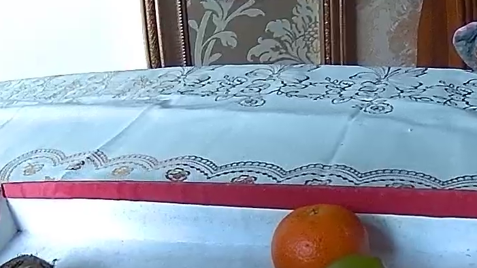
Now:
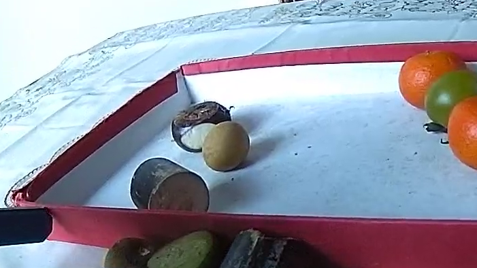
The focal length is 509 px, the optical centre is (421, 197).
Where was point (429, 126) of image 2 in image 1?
out of view
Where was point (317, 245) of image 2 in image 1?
out of view
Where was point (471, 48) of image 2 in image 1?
[373, 196]
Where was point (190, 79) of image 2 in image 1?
[14, 202]
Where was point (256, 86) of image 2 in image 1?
[90, 221]
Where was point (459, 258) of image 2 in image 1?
out of view
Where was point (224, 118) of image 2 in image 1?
out of view
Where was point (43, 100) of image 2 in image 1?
out of view
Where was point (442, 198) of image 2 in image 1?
out of view
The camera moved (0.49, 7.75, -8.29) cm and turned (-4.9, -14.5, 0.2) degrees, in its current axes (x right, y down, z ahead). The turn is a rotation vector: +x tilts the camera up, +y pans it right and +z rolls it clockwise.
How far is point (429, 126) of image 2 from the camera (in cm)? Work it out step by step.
Same point in image 1: out of view, so can't triangulate
Estimated depth ~ 28.9 cm
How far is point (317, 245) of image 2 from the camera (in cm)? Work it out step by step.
Same point in image 1: out of view, so can't triangulate
Estimated depth ~ 19.2 cm
